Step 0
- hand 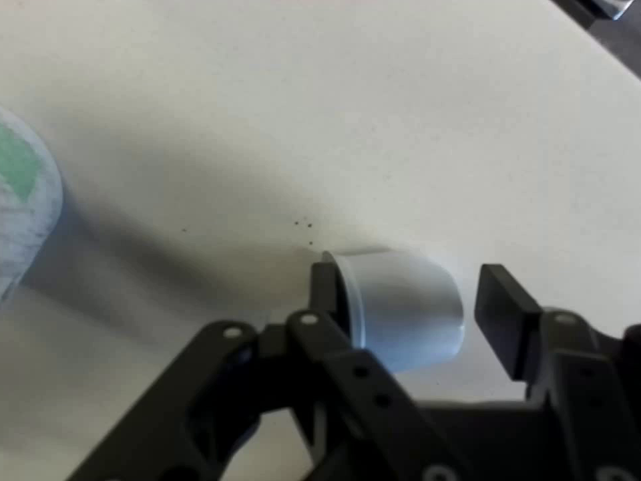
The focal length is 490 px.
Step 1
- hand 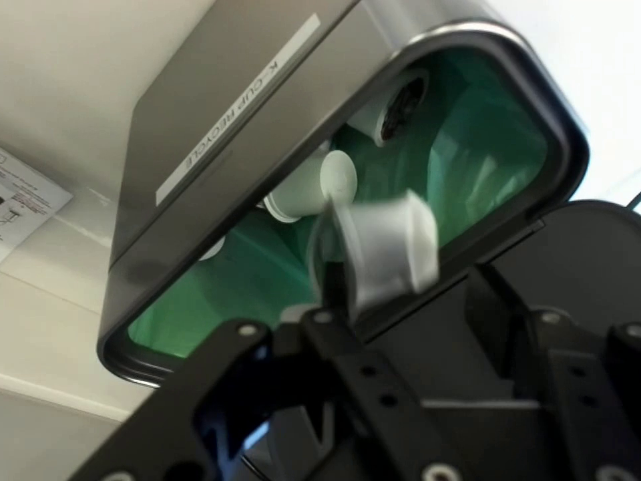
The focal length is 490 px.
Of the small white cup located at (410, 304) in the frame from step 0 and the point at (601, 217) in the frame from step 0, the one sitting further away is the point at (601, 217) in the frame from step 0.
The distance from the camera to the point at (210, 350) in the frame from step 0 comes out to 10.9 cm.
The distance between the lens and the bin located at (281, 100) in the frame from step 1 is 19.6 cm.
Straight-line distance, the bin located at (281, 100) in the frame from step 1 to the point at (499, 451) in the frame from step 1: 15.2 cm.
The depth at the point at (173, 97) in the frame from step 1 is 30.4 cm.
